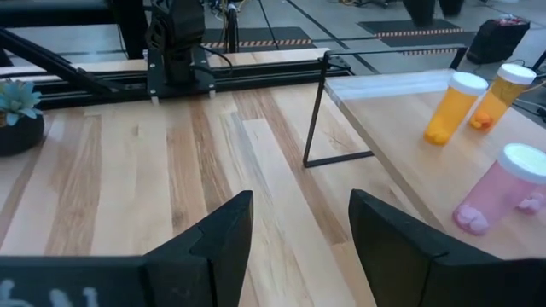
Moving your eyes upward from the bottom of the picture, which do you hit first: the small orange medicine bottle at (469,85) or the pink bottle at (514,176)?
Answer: the pink bottle
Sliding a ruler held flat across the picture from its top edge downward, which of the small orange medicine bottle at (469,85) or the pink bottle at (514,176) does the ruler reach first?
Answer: the small orange medicine bottle
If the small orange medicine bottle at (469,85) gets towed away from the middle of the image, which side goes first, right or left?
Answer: right
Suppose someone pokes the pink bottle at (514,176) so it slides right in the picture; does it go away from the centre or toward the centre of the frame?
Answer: away from the centre
